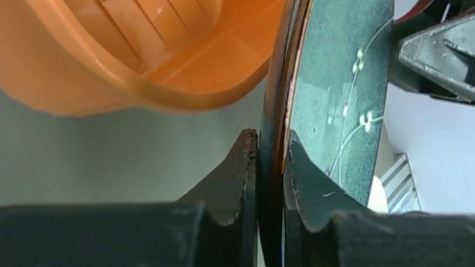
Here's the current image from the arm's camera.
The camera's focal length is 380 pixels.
If this photo were printed and then turned round through a full circle, which side would the round plate seen at (326, 84) be on, left or right?
right

If the image centre were the origin and the x-axis pointed left, would the orange bin seen at (160, 21)'s x value be positive or negative?
positive

If the round plate seen at (326, 84) were nudged away from the picture's centre line, which way would it travel, right or left?
right

If someone blew on the orange bin seen at (160, 21) from the side facing the middle of the photo, which way would it drift in the image, left or right?
left

